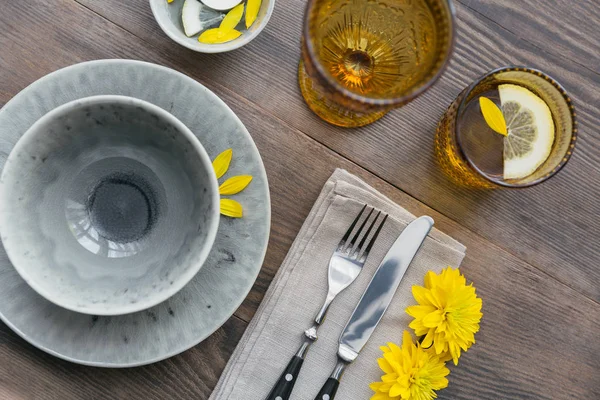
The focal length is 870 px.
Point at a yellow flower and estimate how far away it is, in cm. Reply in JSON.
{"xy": [446, 313], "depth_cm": 63.7}
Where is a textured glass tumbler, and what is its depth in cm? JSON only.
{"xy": [461, 120], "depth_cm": 65.9}
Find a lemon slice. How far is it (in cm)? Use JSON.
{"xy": [525, 131], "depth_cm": 65.3}
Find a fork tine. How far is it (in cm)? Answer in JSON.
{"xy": [373, 239], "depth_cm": 64.9}
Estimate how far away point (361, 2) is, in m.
0.63
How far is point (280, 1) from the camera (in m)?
0.66
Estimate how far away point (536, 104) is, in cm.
65.1
